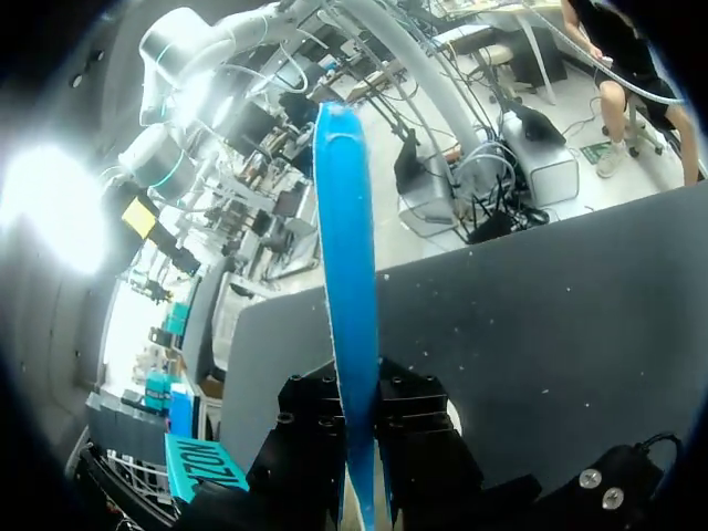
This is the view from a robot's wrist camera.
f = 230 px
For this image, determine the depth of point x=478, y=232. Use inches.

33.9 inches

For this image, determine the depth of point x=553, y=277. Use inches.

5.5 inches

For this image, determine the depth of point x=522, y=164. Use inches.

25.2 inches

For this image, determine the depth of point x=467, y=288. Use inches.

7.6 inches

